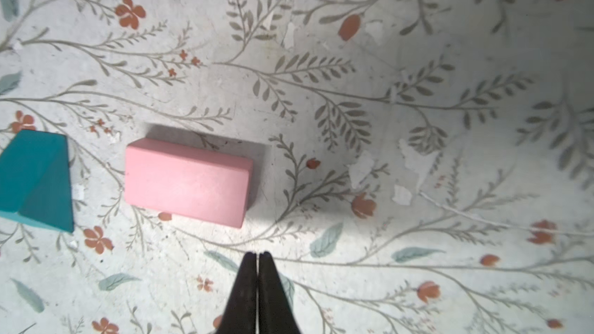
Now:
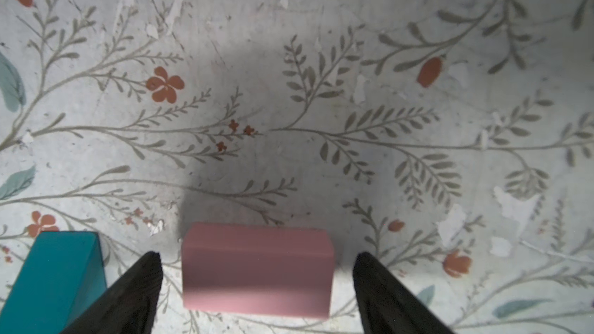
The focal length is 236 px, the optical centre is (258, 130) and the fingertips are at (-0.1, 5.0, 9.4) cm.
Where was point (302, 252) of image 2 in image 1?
[223, 166]
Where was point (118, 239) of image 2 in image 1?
[82, 144]
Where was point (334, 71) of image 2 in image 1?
[269, 17]
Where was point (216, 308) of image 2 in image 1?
[151, 204]
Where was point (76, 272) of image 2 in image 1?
[44, 162]
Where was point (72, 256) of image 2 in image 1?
[42, 150]
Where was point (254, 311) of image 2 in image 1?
[180, 211]
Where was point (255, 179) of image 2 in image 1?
[198, 105]
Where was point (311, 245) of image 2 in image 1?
[234, 164]
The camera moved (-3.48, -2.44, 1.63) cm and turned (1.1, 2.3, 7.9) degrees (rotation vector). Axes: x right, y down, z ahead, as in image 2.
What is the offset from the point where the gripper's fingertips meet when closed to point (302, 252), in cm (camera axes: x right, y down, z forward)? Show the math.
In image 1: (223, 166)
Lens distortion: small
With the camera's turn undone = (223, 166) rotated by (-1.1, -2.3, -7.9) degrees = (219, 176)
Disparity in x = 219 - 302 = -83 px
Pixels from centre = 219 - 258 = -39 px
Depth = (focal length * move right - pixels from centre * move ahead) / disparity = (236 * (-3.48) - (-39) * 1.63) / (-83) = (-821.28 - (-63.57)) / (-83) = -757.71 / (-83) = 9.1 cm
Right of the camera ~ 1.7 cm
Down from the camera ~ 4.4 cm
Offset = (right, down, depth) - fingertips = (1.7, 4.4, 9.1) - (-0.1, 5.0, 9.4) = (1.8, -0.6, -0.3) cm
Would closing now pinch that exact spot? yes
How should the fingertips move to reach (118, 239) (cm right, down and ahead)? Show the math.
In image 1: (82, 144)
Lens distortion: small, but non-square pixels can throw off triangulation
Estimated depth ~ 11.0 cm
Right of the camera ~ -6.5 cm
Down from the camera ~ 4.8 cm
Offset = (right, down, depth) - fingertips = (-6.5, 4.8, 11.0) - (-0.1, 5.0, 9.4) = (-6.4, -0.2, 1.6) cm
Would closing now pinch that exact spot? no
